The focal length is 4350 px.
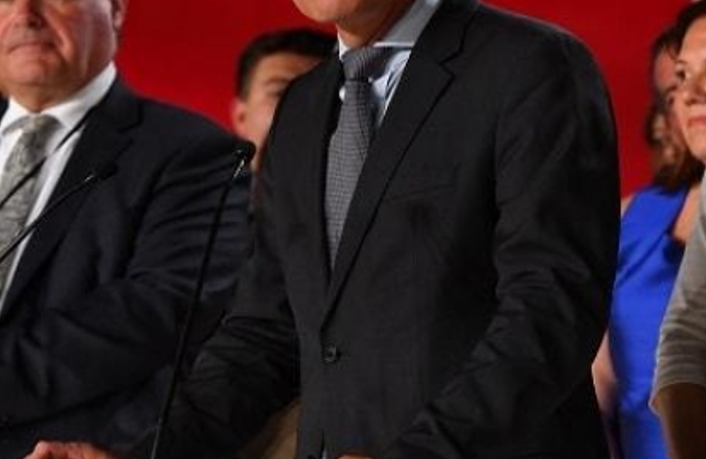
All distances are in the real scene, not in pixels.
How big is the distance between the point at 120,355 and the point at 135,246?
1.13 ft

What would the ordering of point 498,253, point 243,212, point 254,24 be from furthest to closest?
point 254,24 → point 243,212 → point 498,253

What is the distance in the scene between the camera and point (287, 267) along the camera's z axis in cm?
534

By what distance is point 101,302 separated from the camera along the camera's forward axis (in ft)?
21.8

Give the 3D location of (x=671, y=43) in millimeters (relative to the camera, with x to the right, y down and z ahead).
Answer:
(517, -302, 7064)

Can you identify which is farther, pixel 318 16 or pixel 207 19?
pixel 207 19

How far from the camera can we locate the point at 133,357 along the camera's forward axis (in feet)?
21.7

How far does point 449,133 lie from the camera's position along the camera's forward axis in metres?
5.11

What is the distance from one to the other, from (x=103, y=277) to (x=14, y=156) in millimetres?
402

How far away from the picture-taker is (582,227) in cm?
492

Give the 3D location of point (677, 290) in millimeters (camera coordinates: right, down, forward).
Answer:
(413, 78, 5525)

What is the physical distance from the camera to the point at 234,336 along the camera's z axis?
549 cm

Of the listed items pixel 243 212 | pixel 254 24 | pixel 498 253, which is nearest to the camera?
pixel 498 253

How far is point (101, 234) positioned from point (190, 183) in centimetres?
18

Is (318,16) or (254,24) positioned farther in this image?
(254,24)

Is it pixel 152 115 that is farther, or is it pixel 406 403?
pixel 152 115

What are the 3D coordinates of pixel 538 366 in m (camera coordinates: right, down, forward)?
(0.20, 0.15, 4.70)

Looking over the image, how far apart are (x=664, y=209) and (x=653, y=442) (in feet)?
1.53

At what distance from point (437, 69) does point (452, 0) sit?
9.5 inches

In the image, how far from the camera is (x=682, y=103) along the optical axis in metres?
6.75

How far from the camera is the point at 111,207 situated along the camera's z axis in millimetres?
6889

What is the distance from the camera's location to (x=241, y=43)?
9.19 metres

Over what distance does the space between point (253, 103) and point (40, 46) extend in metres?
1.11
